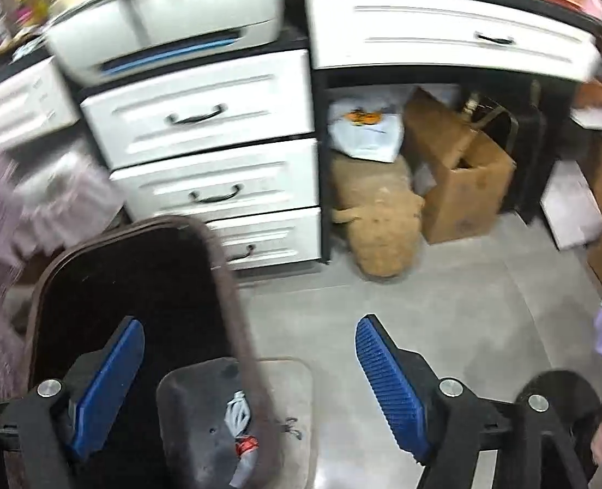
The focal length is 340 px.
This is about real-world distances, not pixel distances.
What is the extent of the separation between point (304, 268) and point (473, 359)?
0.526 meters

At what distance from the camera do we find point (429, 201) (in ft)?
2.978

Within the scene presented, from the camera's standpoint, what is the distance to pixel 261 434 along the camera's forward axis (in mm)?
183

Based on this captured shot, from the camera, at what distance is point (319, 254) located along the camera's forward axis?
0.881 m

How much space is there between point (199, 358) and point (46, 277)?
300 millimetres

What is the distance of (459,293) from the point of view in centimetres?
85.6

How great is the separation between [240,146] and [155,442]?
0.558 m

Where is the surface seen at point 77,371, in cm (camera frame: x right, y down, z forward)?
(-6.1, 3.6, 7.3)

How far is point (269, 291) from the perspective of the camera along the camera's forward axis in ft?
2.956

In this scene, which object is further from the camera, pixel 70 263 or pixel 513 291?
pixel 513 291

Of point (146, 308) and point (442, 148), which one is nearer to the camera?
point (146, 308)

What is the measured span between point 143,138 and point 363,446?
78.2cm

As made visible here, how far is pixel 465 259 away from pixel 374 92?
56.5cm

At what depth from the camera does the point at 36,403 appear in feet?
0.184

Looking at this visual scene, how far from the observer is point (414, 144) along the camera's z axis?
907 mm

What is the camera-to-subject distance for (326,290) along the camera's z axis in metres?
0.894

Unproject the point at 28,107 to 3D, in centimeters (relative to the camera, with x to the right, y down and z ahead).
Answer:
(-53.1, -27.6, 46.2)

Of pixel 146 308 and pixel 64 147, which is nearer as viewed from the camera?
pixel 146 308

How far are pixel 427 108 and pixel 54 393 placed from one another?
1.020 metres

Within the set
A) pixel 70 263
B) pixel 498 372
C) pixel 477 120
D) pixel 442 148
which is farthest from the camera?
pixel 477 120

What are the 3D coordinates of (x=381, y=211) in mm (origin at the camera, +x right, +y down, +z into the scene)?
(195, -77, 792)

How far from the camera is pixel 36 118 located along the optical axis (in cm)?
48.4

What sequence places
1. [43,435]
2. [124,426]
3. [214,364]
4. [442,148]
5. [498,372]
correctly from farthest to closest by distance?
[442,148] → [498,372] → [214,364] → [124,426] → [43,435]
